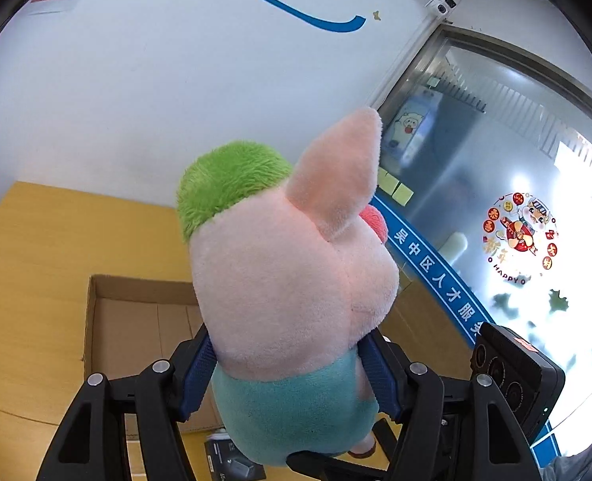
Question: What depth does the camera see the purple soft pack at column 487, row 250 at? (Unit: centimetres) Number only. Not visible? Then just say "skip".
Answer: skip

Question: Measure how far the surface at column 207, row 240 and the surface at column 414, row 94 are from each other. (Unit: centimetres) Number only.
Answer: 115.3

Question: Which is closer to where the photo was taken from, the plush pig at column 289, row 274 or the surface at column 402, row 275? Not visible? Then just say "skip".
Answer: plush pig at column 289, row 274

Question: depth from camera for the box at column 134, row 330
(Unit: centimetres) Number only. Not visible? Then just say "skip".
Answer: 42.2

